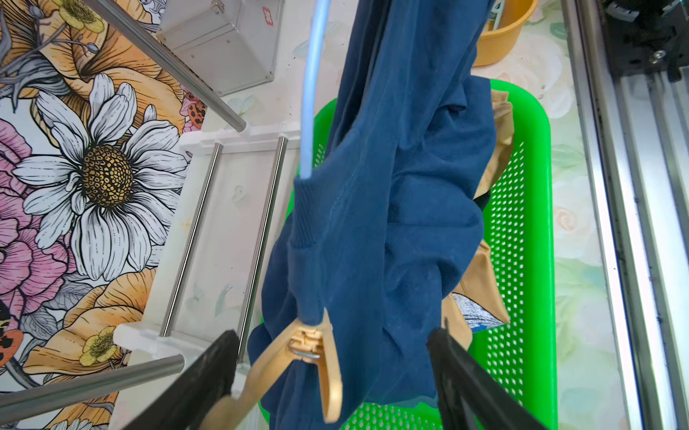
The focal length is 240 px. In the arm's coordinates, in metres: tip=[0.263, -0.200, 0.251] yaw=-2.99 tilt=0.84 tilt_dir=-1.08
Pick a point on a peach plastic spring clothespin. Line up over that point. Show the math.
Peach plastic spring clothespin: pixel (316, 347)
Going straight down, the gripper lands at: (339, 343)
Gap right in the image ≈ -0.010 m
Gap up in the image ≈ -0.002 m
Image right, in the arm's axes = (cos(yaw), sin(yaw)) = (cos(-2.99), sin(-2.99)) = (-0.989, -0.151)
Image up, in the arm's axes = (-sin(yaw), cos(yaw)) = (0.151, -0.989)
Move = gap right × image right + gap up × image up = -0.010 × (-0.989, -0.151) + (-0.002) × (0.151, -0.989) = (0.010, 0.003) m
Target = tip + move = (0.263, -0.200) + (0.010, 0.003) = (0.273, -0.197) m
Distance to move = √(0.010² + 0.003²) = 0.010 m
Lined up before the move (within 0.02 m)? 0.010 < 0.02, so yes
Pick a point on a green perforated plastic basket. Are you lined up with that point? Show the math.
Green perforated plastic basket: pixel (521, 223)
Going straight down, the gripper lands at: (339, 343)
Gap right in the image ≈ 0.122 m
Gap up in the image ≈ 0.074 m
Image right, in the arm's axes = (cos(yaw), sin(yaw)) = (cos(-2.99), sin(-2.99)) = (-0.989, -0.151)
Image up, in the arm's axes = (-sin(yaw), cos(yaw)) = (0.151, -0.989)
Move = gap right × image right + gap up × image up = 0.122 × (-0.989, -0.151) + 0.074 × (0.151, -0.989) = (-0.109, -0.092) m
Target = tip + move = (0.263, -0.200) + (-0.109, -0.092) = (0.154, -0.292) m
Distance to move = √((-0.109)² + (-0.092)²) = 0.143 m
Lined up (within 0.02 m)? 0.143 ≥ 0.02, so no
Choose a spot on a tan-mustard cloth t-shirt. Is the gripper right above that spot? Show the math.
Tan-mustard cloth t-shirt: pixel (484, 276)
Going straight down, the gripper lands at: (339, 343)
Gap right in the image ≈ 0.083 m
Gap up in the image ≈ 0.031 m
Image right, in the arm's axes = (cos(yaw), sin(yaw)) = (cos(-2.99), sin(-2.99)) = (-0.989, -0.151)
Image up, in the arm's axes = (-sin(yaw), cos(yaw)) = (0.151, -0.989)
Move = gap right × image right + gap up × image up = 0.083 × (-0.989, -0.151) + 0.031 × (0.151, -0.989) = (-0.077, -0.043) m
Target = tip + move = (0.263, -0.200) + (-0.077, -0.043) = (0.186, -0.243) m
Distance to move = √((-0.077)² + (-0.043)²) = 0.088 m
Lined up (within 0.02 m)? 0.088 ≥ 0.02, so no
